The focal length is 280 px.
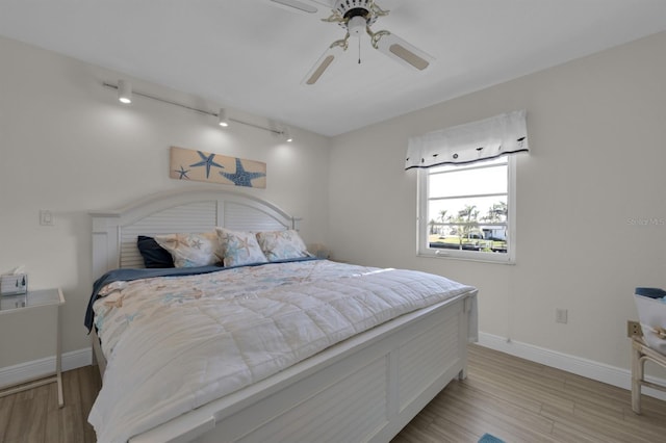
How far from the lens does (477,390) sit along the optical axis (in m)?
1.95

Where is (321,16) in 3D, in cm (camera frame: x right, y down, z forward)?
(-7, -127, 175)

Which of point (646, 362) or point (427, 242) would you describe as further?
point (427, 242)

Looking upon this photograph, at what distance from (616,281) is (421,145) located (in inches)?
77.4

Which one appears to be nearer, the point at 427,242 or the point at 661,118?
the point at 661,118

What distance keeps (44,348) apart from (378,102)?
3580mm

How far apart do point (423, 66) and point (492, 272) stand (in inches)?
76.8

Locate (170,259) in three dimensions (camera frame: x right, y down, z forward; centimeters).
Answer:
(-138, 32, 241)

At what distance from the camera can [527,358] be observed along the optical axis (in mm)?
2418

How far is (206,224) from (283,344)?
2284 millimetres

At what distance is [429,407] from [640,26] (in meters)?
2.80

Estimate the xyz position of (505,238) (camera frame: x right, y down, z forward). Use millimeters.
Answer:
(1589, 158, 2619)

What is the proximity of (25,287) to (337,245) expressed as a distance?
3.02 m

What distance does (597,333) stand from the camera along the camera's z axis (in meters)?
2.12

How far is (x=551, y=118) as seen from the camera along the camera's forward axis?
2.33m

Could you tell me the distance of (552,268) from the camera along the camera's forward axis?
2.33 meters

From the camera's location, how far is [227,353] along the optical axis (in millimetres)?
886

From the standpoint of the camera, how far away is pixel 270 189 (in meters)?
3.51

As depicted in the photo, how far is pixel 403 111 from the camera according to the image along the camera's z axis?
325cm

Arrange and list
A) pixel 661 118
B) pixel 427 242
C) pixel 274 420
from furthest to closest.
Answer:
pixel 427 242, pixel 661 118, pixel 274 420

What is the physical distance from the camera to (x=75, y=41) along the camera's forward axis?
80.9 inches

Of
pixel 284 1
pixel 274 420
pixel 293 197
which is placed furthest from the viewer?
pixel 293 197
